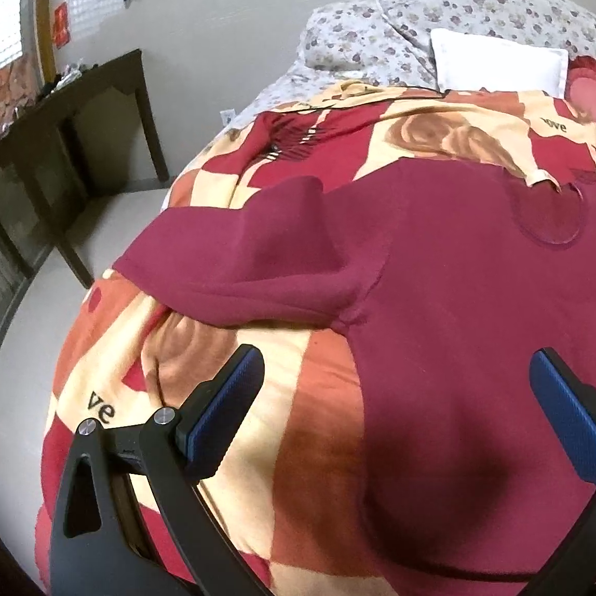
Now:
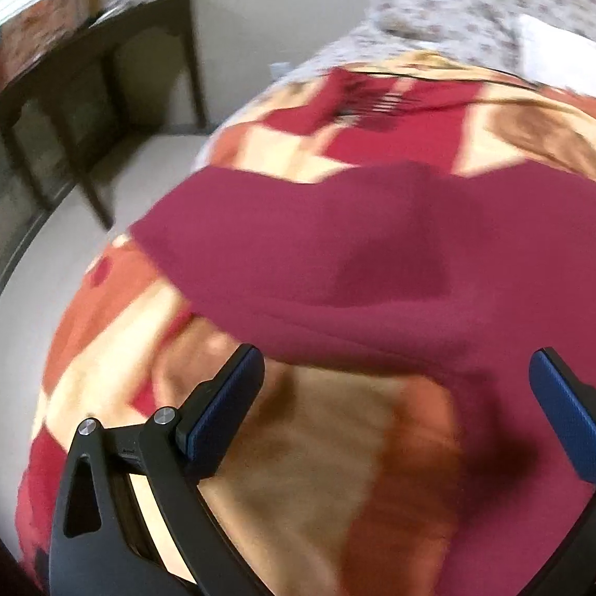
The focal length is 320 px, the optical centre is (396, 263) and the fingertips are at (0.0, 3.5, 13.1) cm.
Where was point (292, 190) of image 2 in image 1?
[228, 215]
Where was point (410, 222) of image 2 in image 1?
[300, 220]
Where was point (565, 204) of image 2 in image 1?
[438, 186]
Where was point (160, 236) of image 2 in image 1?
[138, 264]
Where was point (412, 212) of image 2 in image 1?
[303, 213]
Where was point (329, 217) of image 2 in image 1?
[248, 226]
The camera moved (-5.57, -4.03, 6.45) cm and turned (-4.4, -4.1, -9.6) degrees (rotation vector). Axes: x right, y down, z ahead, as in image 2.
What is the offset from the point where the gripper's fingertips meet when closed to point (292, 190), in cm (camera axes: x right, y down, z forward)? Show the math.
Same point in image 1: (228, 215)
Lens distortion: too large to triangulate
Estimated depth ≈ 22.1 cm
Right of the camera ≈ -7.6 cm
Down from the camera ≈ -5.3 cm
From the fingertips = (right, down, depth) - fingertips = (-7.6, -5.3, 22.1) - (0.0, 3.5, 13.1) = (-7.6, -8.8, 9.0) cm
Between the fingers? no
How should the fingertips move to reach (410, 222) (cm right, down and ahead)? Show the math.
Same point in image 1: (300, 220)
Lens distortion: small
Corrected for the turn = (300, 220) rotated by (4.4, 4.1, 9.6) degrees = (334, 182)
Parallax in x = 334 - 410 = -76 px
Pixels from centre = 334 - 396 = -62 px
Depth = (focal length * move right - pixels from centre * move ahead) / parallax = (320 * (-5.57) - (-62) * 6.45) / (-76) = (-1782.4 - (-399.9)) / (-76) = -1382.5 / (-76) = 18.2 cm
Right of the camera = (x - centre x) * depth / focal length = (410 - 396) * 18.2 / 320 = 0.8 cm
Down from the camera = (y - centre y) * depth / focal length = (222 - 263) * 18.2 / 320 = -2.3 cm
From the fingertips = (right, down, depth) - fingertips = (0.8, -2.3, 18.2) - (0.0, 3.5, 13.1) = (0.8, -5.8, 5.1) cm
Between the fingers? no
